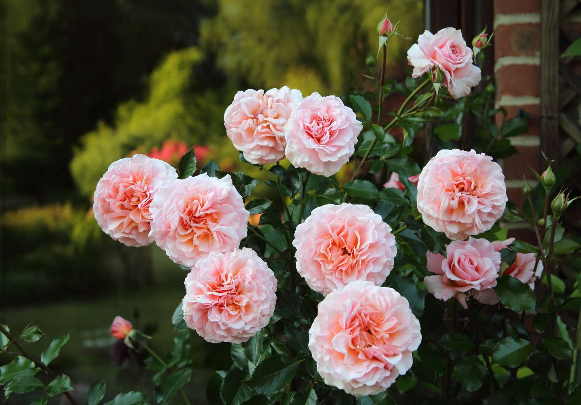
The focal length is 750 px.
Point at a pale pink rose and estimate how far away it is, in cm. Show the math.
Position in the image: (363, 338)
Edge pixels: (339, 387), (389, 288)
Size in pixels = √((389 - 339)² + (387 - 288)²) = 111 px
True size ≈ 9.0 cm
Distance = focal length · true size / size in pixels = 750 · 9.0 / 111 = 60.8 cm
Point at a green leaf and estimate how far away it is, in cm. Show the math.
Position in the image: (274, 374)
Edge pixels: (251, 387), (301, 359)
Size in pixels = √((301 - 251)² + (387 - 359)²) = 57 px
True size ≈ 5.3 cm
Distance = focal length · true size / size in pixels = 750 · 5.3 / 57 = 69.7 cm
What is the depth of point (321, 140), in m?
0.680
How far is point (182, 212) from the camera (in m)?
0.654
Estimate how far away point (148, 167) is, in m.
0.716
